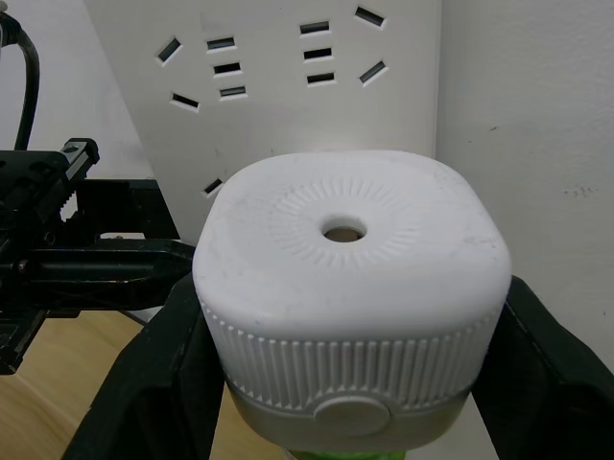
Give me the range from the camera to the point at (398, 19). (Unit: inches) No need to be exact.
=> 3 in
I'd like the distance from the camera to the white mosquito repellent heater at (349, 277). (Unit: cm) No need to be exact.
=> 6 cm
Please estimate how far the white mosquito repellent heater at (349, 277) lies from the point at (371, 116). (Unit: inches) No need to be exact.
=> 2 in
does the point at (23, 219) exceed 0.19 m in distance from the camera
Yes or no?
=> no
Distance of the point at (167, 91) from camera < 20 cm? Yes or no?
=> yes
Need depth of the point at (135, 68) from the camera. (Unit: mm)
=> 92 mm
